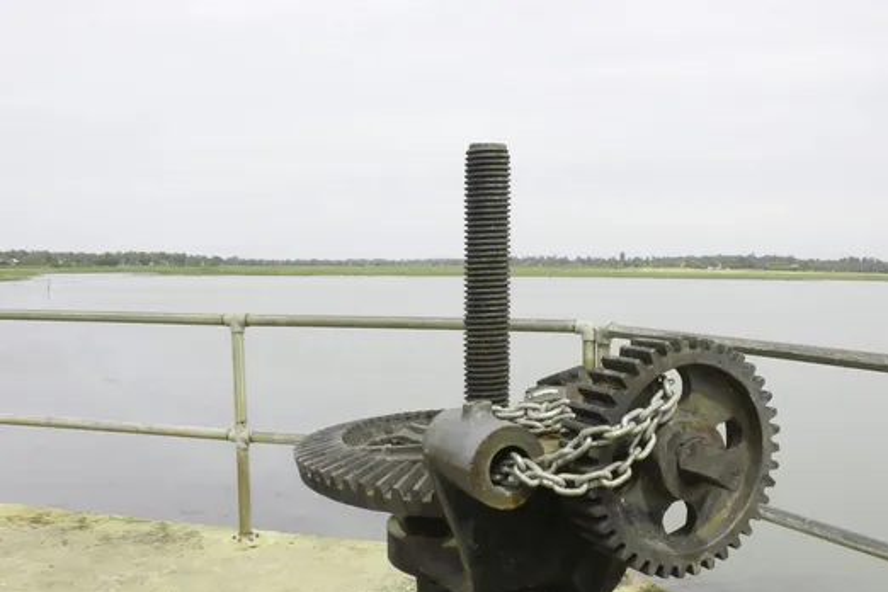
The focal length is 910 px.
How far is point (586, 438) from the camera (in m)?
1.331
